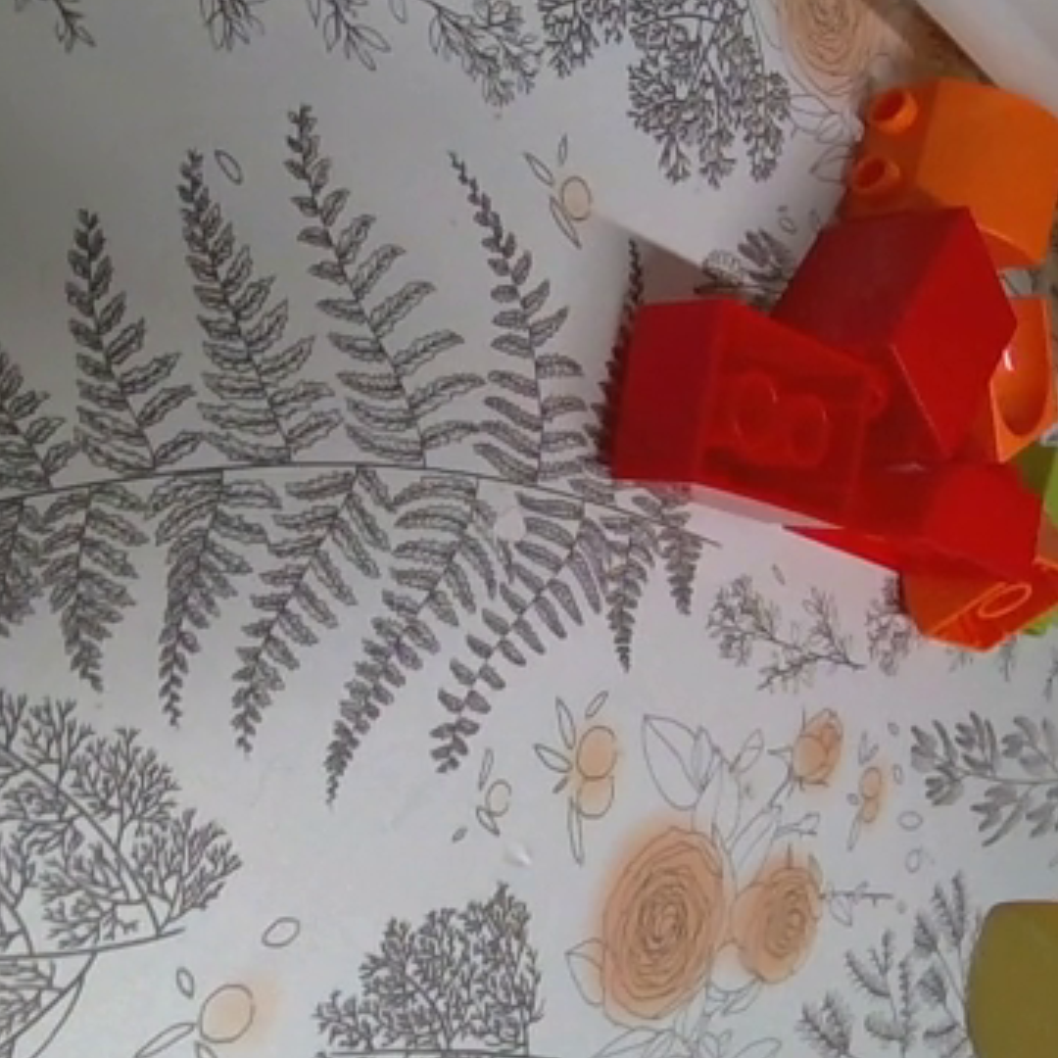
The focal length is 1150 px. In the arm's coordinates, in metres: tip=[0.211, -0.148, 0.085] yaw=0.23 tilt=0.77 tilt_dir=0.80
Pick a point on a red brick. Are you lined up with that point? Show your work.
Red brick: pixel (777, 409)
Spot straight below the gripper: (73, 778)
Gap right in the picture ≈ 0.120 m
Gap up in the picture ≈ 0.049 m
Picture right, in the arm's axes = (cos(yaw), sin(yaw)) = (cos(0.23), sin(0.23)) = (0.974, 0.228)
Picture up, in the arm's axes = (-sin(yaw), cos(yaw)) = (-0.228, 0.974)
Move = gap right * picture right + gap up * picture up = 0.120 * (0.974, 0.228) + 0.049 * (-0.228, 0.974) = (0.106, 0.075) m
Target = tip + move = (0.211, -0.148) + (0.106, 0.075) = (0.317, -0.073) m
Distance to move = sqrt(0.106^2 + 0.075^2) = 0.130 m
Lined up (within 0.02 m)? 0.130 >= 0.02, so no
